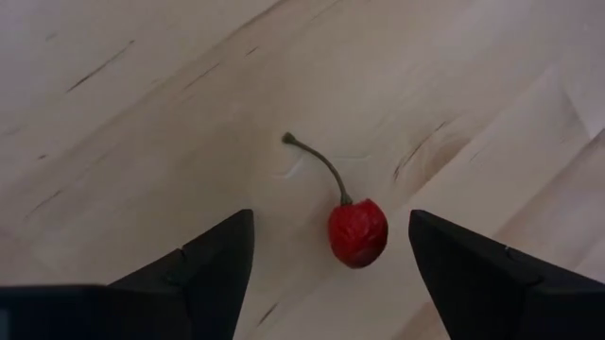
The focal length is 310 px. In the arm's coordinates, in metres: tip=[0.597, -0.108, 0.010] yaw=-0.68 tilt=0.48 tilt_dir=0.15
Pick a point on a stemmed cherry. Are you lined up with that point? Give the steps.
Stemmed cherry: pixel (358, 231)
Spot straight below the gripper: (332, 226)
Offset right in the picture ≈ 0.003 m
Offset up in the picture ≈ 0.000 m
Picture right, in the arm's axes = (cos(yaw), sin(yaw)) = (cos(-0.68), sin(-0.68)) = (0.778, -0.629)
Picture up, in the arm's axes = (-sin(yaw), cos(yaw)) = (0.629, 0.778)
Move = offset right · picture right + offset up · picture up = 0.003 · (0.778, -0.629) + 0.000 · (0.629, 0.778) = (0.002, -0.002) m
New position = tip + move = (0.597, -0.108) + (0.002, -0.002) = (0.599, -0.110) m
Distance to move = √(0.002² + (-0.002)²) = 0.003 m
Lined up (within 0.02 m)? 0.003 < 0.02, so yes
